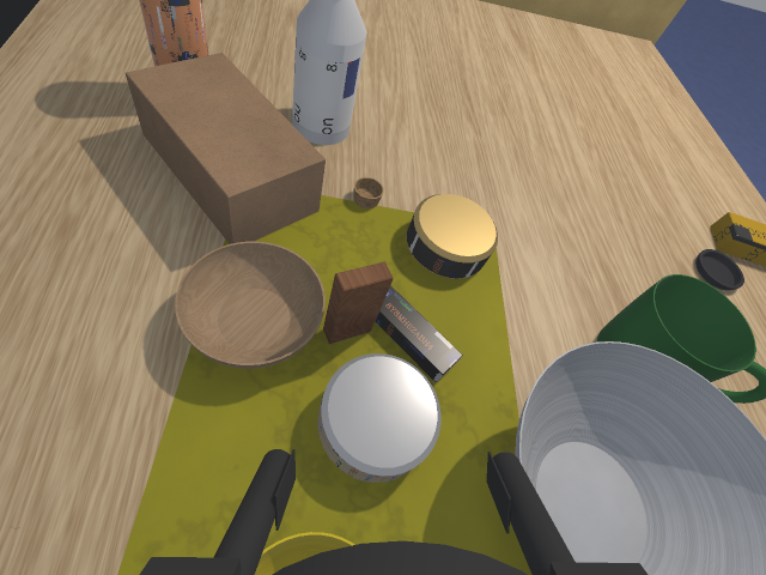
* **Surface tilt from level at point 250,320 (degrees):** 0°
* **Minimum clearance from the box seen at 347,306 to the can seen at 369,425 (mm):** 28 mm
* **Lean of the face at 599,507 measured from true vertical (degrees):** 90°
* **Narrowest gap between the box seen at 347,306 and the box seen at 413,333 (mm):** 4 mm
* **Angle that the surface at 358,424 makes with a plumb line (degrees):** 90°
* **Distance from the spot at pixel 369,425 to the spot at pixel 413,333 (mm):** 91 mm
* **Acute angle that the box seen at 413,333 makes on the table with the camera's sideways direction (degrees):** 45°
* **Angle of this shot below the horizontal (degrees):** 55°
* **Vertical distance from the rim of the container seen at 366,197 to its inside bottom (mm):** 12 mm
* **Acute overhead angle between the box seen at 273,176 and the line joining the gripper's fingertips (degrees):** 48°
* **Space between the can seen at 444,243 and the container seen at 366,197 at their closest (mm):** 39 mm
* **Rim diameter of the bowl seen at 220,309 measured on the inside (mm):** 103 mm
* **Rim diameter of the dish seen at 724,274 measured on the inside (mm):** 49 mm
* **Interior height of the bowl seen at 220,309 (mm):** 31 mm
